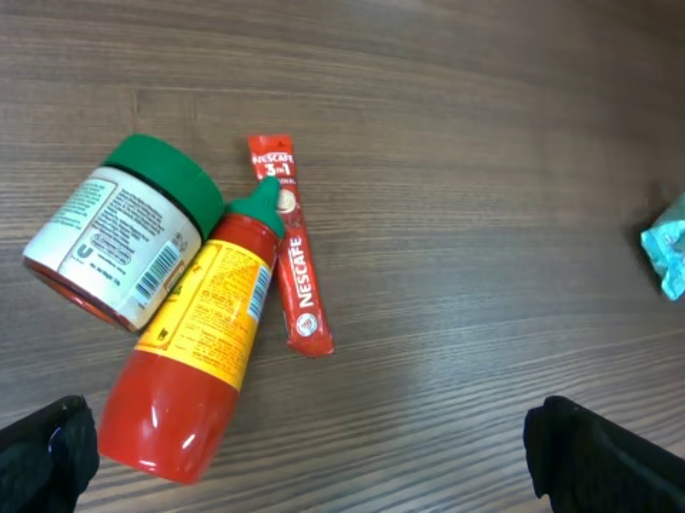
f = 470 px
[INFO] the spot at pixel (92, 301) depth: 205 mm
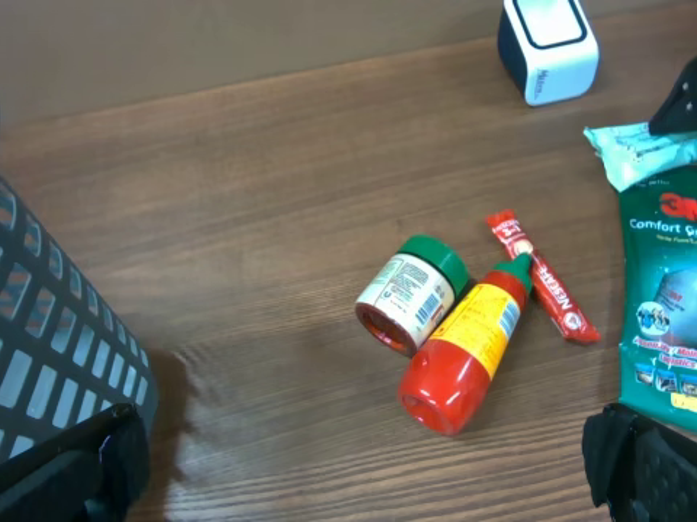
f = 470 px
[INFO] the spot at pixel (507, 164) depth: 516 mm
